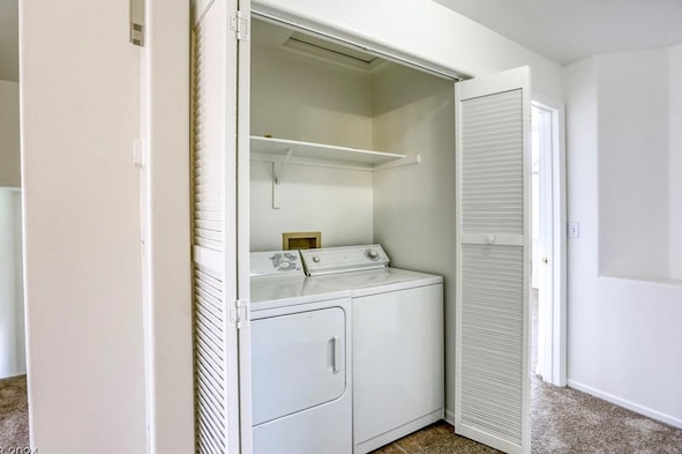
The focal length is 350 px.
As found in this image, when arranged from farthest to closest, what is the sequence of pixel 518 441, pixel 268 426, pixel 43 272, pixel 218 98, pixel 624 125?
1. pixel 624 125
2. pixel 518 441
3. pixel 268 426
4. pixel 43 272
5. pixel 218 98

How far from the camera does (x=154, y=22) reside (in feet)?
3.63

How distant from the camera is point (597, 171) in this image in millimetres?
2586

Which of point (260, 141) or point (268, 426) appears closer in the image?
point (268, 426)

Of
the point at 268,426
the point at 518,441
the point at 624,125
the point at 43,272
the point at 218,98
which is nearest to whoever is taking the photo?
the point at 218,98

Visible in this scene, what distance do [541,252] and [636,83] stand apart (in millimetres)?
1407

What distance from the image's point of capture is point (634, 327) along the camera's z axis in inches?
95.5

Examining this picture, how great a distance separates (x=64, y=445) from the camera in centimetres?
121

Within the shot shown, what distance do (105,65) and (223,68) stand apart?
61cm

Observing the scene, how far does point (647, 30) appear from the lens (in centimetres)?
220

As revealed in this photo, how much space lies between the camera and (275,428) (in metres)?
1.62

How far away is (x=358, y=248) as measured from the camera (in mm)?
2622

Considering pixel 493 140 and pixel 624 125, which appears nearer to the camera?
pixel 493 140

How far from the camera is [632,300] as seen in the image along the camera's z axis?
7.98 ft

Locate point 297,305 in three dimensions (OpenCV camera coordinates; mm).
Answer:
(-211, 374, 1671)

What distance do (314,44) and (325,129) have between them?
0.61 meters

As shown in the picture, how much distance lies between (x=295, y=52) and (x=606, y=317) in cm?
300

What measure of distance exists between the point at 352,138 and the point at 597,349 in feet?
8.12

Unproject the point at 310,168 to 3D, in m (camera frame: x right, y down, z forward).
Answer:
(-0.23, -0.44, 2.60)

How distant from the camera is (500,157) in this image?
197 cm

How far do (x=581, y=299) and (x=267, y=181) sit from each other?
255cm

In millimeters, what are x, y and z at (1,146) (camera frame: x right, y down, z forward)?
(-2719, -649, 2785)
